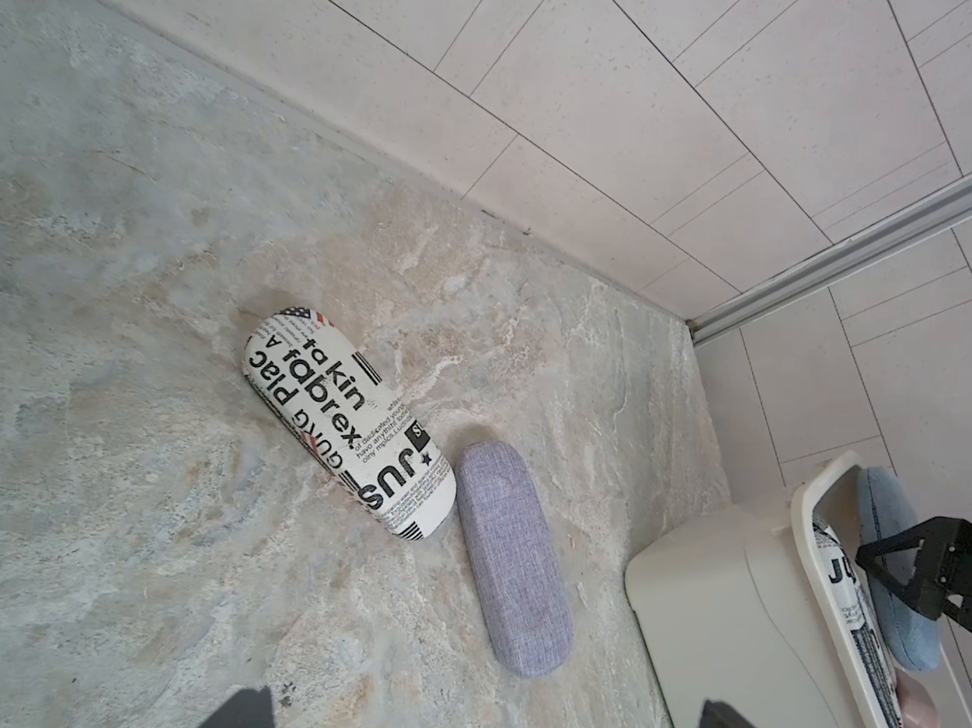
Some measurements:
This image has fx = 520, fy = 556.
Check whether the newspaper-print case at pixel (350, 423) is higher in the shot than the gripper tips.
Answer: Yes
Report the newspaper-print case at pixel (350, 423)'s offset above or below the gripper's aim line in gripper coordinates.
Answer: 5.8 centimetres down
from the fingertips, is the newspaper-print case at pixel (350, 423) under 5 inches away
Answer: No
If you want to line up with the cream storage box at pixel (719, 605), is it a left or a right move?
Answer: Right
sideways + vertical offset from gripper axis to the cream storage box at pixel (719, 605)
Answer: 17.5 centimetres right, 21.7 centimetres down
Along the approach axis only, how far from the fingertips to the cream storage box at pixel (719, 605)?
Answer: 22.9 centimetres
